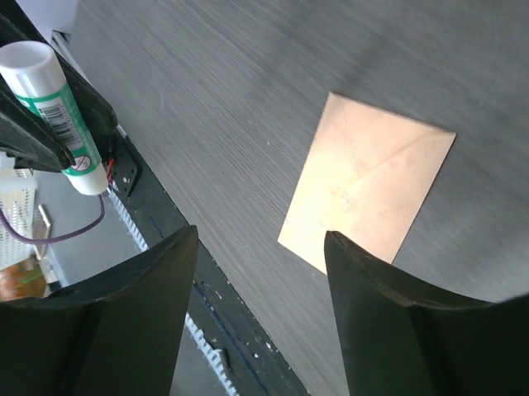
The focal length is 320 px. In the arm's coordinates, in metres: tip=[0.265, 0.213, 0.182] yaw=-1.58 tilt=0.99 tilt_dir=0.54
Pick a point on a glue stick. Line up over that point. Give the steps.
Glue stick: at (30, 66)
Spot straight below the gripper: (379, 207)
Offset right in the picture: about -0.046 m
Offset up in the picture: about 0.067 m
Picture right, in the arm's axes = (cos(yaw), sin(yaw)) = (cos(-1.58), sin(-1.58)) = (-0.009, -1.000)
Picture up, in the arm's axes = (-sin(yaw), cos(yaw)) = (1.000, -0.009)
Move = offset right * picture right + offset up * picture up = -0.046 * (-0.009, -1.000) + 0.067 * (1.000, -0.009) = (0.067, 0.045) m
New position = tip + move = (0.265, 0.213) + (0.067, 0.045) = (0.332, 0.258) m
Length of the move = sqrt(0.067^2 + 0.045^2) = 0.081 m
Lined up already (within 0.02 m)? 0.081 >= 0.02, so no
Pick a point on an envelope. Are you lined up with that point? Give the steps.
Envelope: at (374, 162)
Spot straight below the gripper: (379, 207)
Offset right in the picture: about -0.005 m
Offset up in the picture: about 0.037 m
Picture right, in the arm's axes = (cos(yaw), sin(yaw)) = (cos(-1.58), sin(-1.58)) = (-0.009, -1.000)
Picture up, in the arm's axes = (-sin(yaw), cos(yaw)) = (1.000, -0.009)
Move = offset right * picture right + offset up * picture up = -0.005 * (-0.009, -1.000) + 0.037 * (1.000, -0.009) = (0.037, 0.005) m
New position = tip + move = (0.265, 0.213) + (0.037, 0.005) = (0.302, 0.218) m
Length of the move = sqrt(0.037^2 + 0.005^2) = 0.037 m
Lined up (within 0.02 m)? 0.037 >= 0.02, so no
